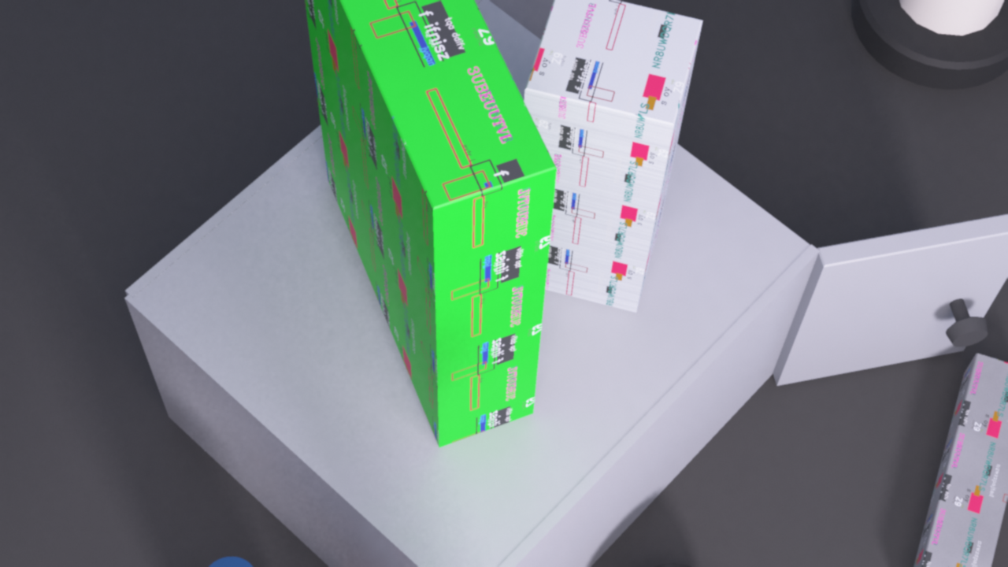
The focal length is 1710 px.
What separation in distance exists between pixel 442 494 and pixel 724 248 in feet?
0.783

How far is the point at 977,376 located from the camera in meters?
1.192

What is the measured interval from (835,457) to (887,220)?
20.0 cm

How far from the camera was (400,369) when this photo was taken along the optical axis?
102.5cm

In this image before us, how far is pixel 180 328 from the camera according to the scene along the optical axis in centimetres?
103.4

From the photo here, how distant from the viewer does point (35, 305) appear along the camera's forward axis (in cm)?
124.1

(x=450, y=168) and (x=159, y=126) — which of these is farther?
(x=159, y=126)

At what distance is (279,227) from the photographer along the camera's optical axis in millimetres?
1068

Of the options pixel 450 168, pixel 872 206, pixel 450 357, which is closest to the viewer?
pixel 450 168

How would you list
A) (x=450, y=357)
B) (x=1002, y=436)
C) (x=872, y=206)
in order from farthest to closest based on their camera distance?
1. (x=872, y=206)
2. (x=1002, y=436)
3. (x=450, y=357)

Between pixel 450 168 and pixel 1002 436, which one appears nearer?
pixel 450 168

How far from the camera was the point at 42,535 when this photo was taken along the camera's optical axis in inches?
45.66

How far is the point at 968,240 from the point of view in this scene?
107.6 cm

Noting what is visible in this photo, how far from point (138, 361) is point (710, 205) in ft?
1.403

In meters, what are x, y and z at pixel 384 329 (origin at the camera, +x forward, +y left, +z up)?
(1.037, 0.072, -0.028)

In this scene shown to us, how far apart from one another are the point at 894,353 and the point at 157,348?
51.3 centimetres

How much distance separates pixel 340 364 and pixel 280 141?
1.098ft

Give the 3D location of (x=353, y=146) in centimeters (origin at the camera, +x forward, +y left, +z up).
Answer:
(92.7, 8.1, 7.4)

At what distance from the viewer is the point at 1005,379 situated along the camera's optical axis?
1.192 meters

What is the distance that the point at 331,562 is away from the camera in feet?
3.733

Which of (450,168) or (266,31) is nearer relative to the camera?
(450,168)

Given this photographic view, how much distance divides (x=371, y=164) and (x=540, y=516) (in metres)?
0.235

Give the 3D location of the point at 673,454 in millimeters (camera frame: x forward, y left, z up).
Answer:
(1130, -112, -113)
